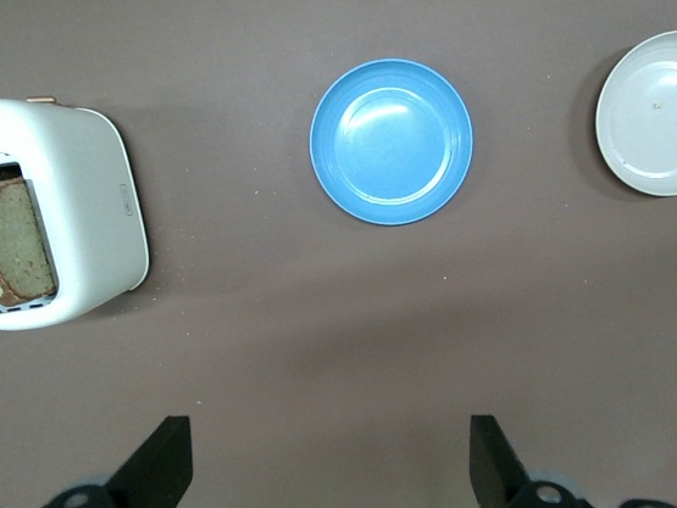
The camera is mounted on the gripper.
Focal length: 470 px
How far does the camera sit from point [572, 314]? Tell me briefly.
The camera depth at point [572, 314] is 25.0 in.
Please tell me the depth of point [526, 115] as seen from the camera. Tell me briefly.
Point [526, 115] has a depth from the camera of 22.9 in.
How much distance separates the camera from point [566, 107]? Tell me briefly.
Along the camera's viewing axis, point [566, 107] is 22.8 in out.
